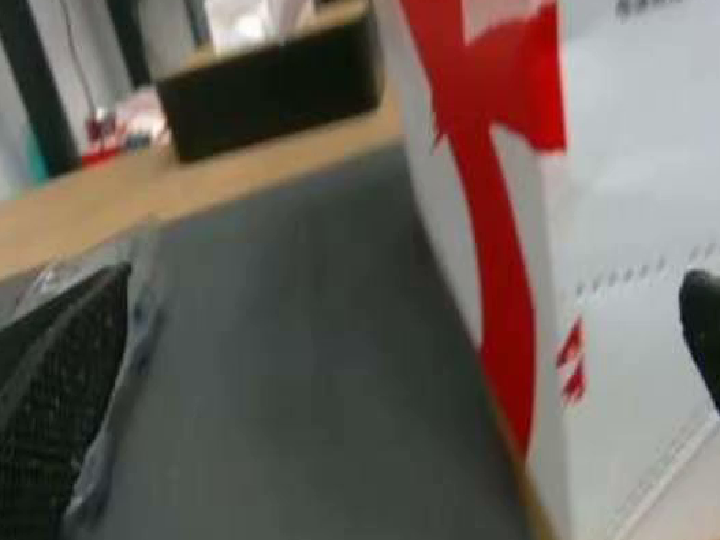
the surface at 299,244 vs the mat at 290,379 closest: The mat at 290,379
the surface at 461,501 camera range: 28 centimetres
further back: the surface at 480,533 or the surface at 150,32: The surface at 150,32
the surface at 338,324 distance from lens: 41 centimetres
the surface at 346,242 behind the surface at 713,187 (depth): 31 centimetres
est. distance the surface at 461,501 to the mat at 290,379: 13 centimetres
